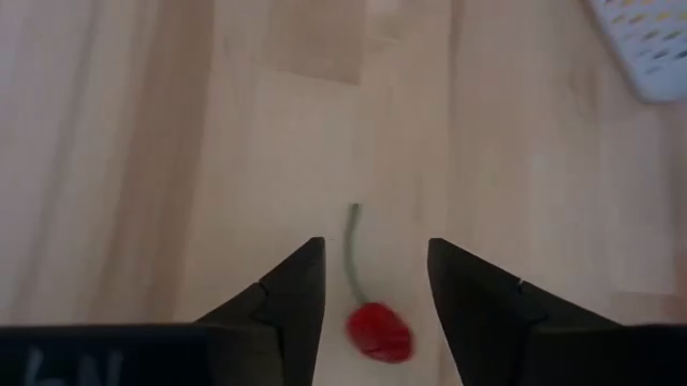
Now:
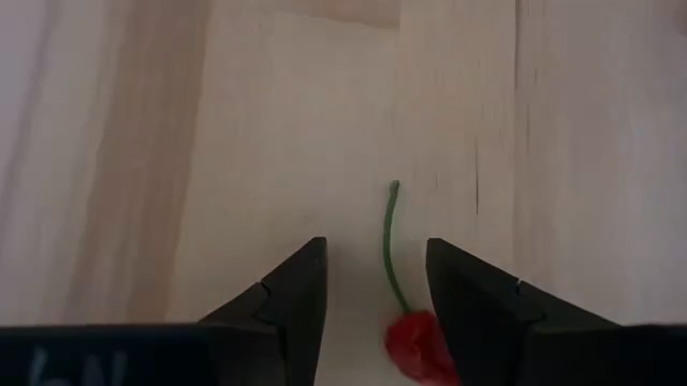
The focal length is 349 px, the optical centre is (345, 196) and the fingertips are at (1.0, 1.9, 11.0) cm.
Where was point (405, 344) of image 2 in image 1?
[362, 329]
